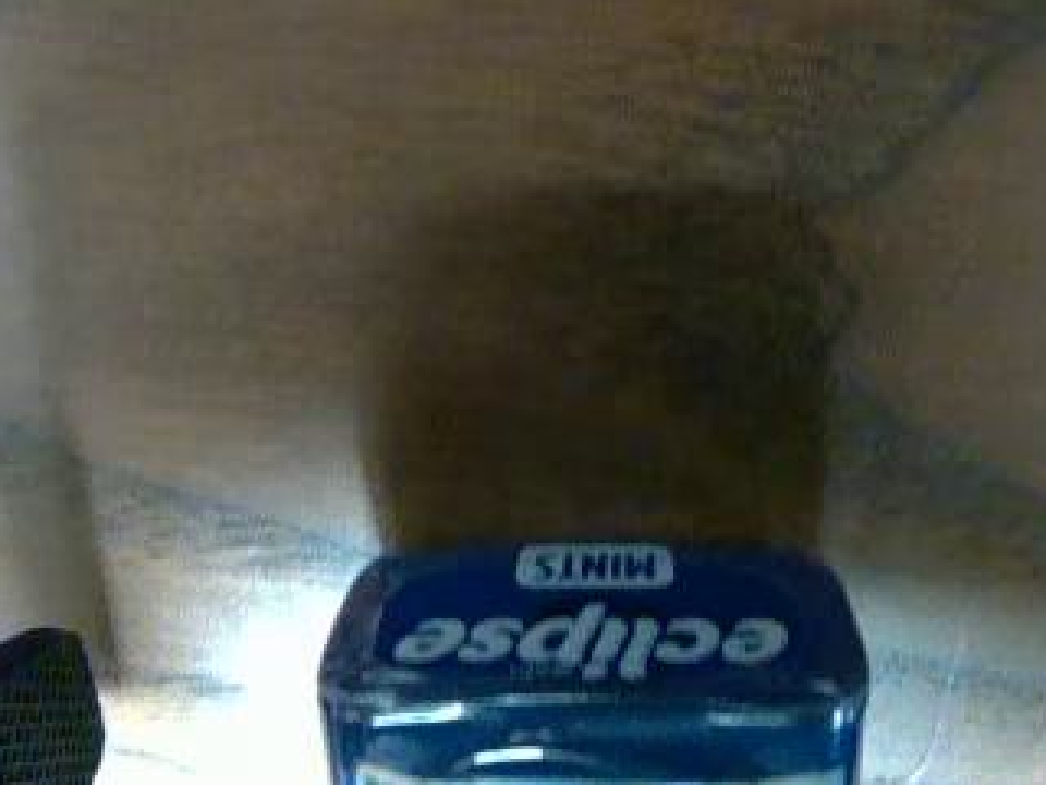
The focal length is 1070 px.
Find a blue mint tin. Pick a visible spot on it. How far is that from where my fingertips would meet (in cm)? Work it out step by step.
Where the fingertips would meet: at (556, 692), depth ≈ 9.5 cm
Blue mint tin: at (596, 695), depth ≈ 7.3 cm
Forward = object depth - fingertip depth = 7.3 - 9.5 = -2.2 cm
Right of the fingertips ≈ 0.3 cm
Down from the fingertips ≈ -0.8 cm
Total distance = √(forward² + right² + down²) = √((-2.2)² + 0.3² + (-0.8)²) = 2.4 cm
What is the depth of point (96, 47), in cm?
8.1
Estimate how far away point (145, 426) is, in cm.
9.2
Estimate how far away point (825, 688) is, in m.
0.073
